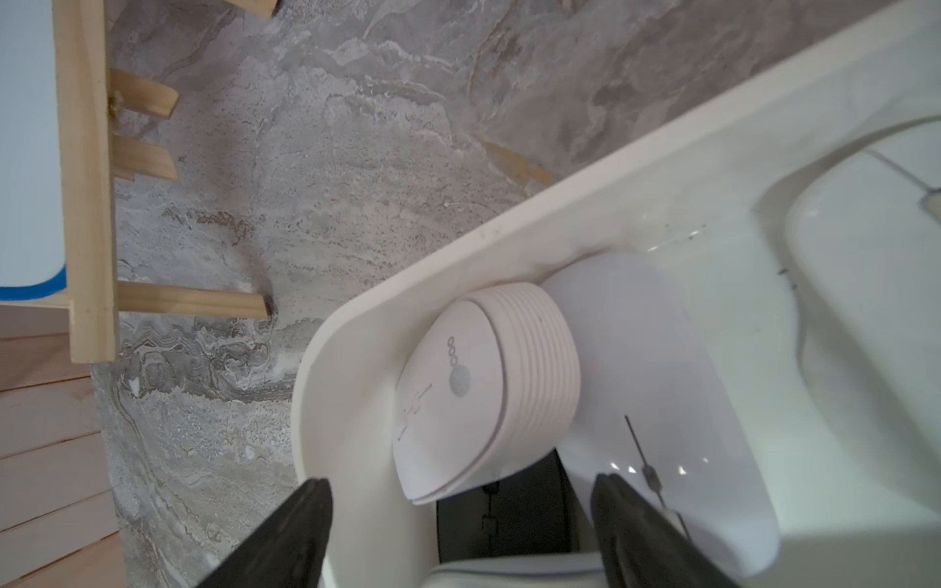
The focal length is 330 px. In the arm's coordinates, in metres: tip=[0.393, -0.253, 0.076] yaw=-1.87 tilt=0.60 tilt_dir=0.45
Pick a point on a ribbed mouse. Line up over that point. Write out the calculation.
Ribbed mouse: at (489, 386)
Spot straight below the gripper: (474, 471)
Offset right in the image ~ 0.005 m
Offset up in the image ~ 0.027 m
Image right, in the arm's axes = (cos(yaw), sin(yaw)) = (cos(-1.87), sin(-1.87)) = (-0.295, -0.956)
Image up, in the arm's axes = (-sin(yaw), cos(yaw)) = (0.956, -0.295)
Move = offset right * image right + offset up * image up = 0.005 * (-0.295, -0.956) + 0.027 * (0.956, -0.295) = (0.024, -0.013) m
Target = tip + move = (0.393, -0.253) + (0.024, -0.013) = (0.417, -0.266) m
Length of the move = sqrt(0.024**2 + (-0.013)**2) = 0.027 m
Lined up already (within 0.02 m)? 0.027 >= 0.02, so no
